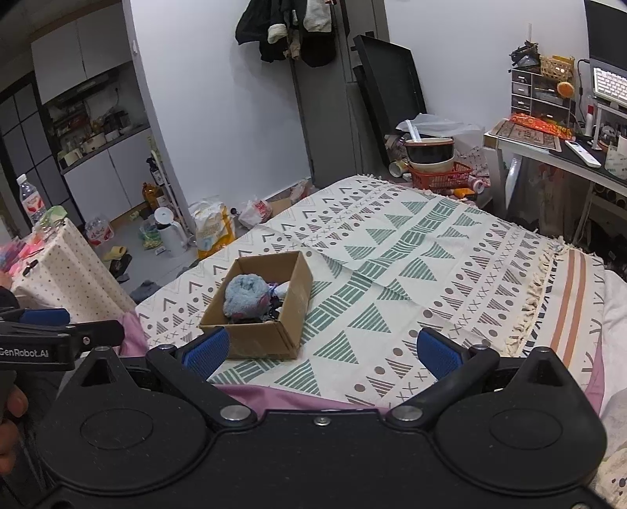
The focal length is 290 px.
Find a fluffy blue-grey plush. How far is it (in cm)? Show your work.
Location: (247, 296)
Edges: (245, 274), (247, 318)
Span in pixels = √((247 − 245)² + (318 − 274)²) = 44 px
Actual span ≈ 8.4 cm
Distance = focal length × actual span / span in pixels = 290 × 8.4 / 44 = 55.4 cm
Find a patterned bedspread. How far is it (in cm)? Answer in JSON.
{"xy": [399, 260], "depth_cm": 60.8}
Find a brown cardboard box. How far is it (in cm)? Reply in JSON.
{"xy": [269, 340], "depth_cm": 43.6}
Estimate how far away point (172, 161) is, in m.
1.359
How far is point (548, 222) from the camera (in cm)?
78.9
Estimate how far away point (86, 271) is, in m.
0.655
